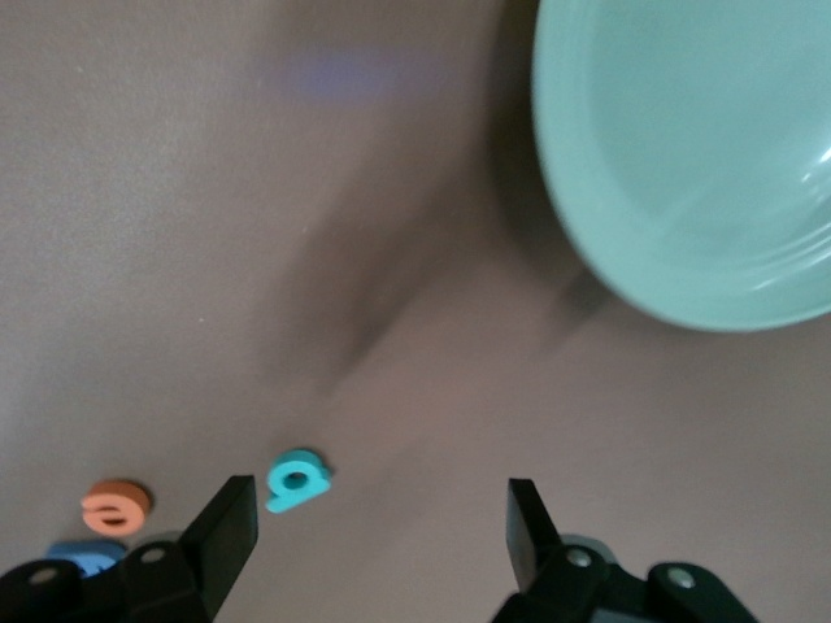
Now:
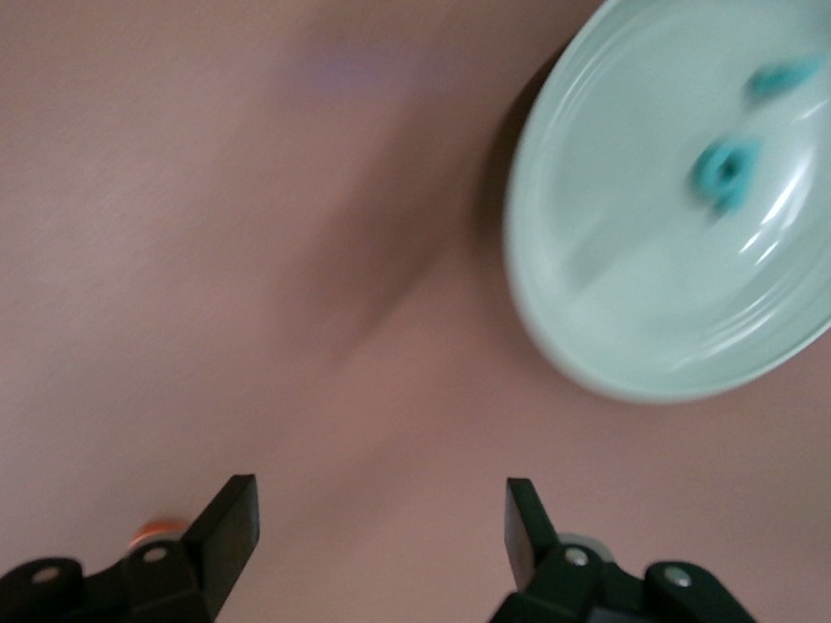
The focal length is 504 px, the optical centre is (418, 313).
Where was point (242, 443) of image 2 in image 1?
[199, 388]
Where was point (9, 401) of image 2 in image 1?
out of view
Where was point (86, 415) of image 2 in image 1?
[3, 351]
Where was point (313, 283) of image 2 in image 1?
[276, 180]
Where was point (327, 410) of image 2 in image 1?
[302, 348]
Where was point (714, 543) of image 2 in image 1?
[764, 516]
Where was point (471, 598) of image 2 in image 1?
[480, 575]
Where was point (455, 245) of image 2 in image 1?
[458, 131]
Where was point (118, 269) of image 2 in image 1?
[21, 156]
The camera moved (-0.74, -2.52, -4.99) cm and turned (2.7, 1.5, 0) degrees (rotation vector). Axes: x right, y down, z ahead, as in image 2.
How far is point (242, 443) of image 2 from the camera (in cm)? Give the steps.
Same point in image 1: (199, 388)
Lens distortion: small
Without the rotation = (199, 388) rotated by (-2.7, -1.5, 0) degrees = (181, 414)
Disparity in x = 181 - 242 = -61 px
Pixels from centre = 181 - 418 = -237 px
Depth = (focal length * move right - pixels from centre * move ahead) / disparity = (504 * (-0.74) - (-237) * (-4.99)) / (-61) = (-372.96 - 1182.63) / (-61) = -1555.59 / (-61) = 25.5 cm
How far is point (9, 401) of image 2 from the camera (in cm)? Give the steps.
Same point in image 1: out of view, so can't triangulate
Depth ≈ 22.8 cm
